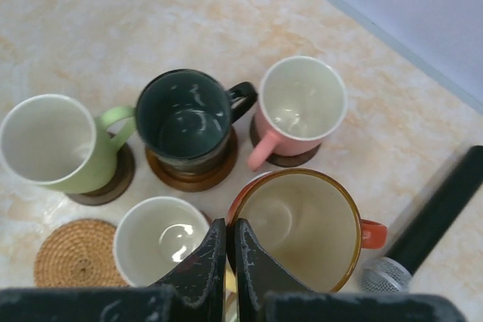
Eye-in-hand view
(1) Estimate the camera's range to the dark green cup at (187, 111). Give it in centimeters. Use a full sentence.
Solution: Along the camera's viewing axis, the dark green cup at (187, 111) is 35.6 cm out.
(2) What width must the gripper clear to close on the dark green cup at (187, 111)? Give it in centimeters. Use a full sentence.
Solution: Measured across, the dark green cup at (187, 111) comes to 9.2 cm.
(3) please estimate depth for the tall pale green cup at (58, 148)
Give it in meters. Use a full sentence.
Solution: The z-distance from the camera to the tall pale green cup at (58, 148) is 0.331 m.
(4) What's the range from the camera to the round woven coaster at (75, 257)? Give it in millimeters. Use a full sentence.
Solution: The camera is separated from the round woven coaster at (75, 257) by 356 mm.
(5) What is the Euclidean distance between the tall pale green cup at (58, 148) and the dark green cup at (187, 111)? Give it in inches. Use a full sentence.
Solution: Going straight from the tall pale green cup at (58, 148) to the dark green cup at (187, 111) covers 5.5 in.
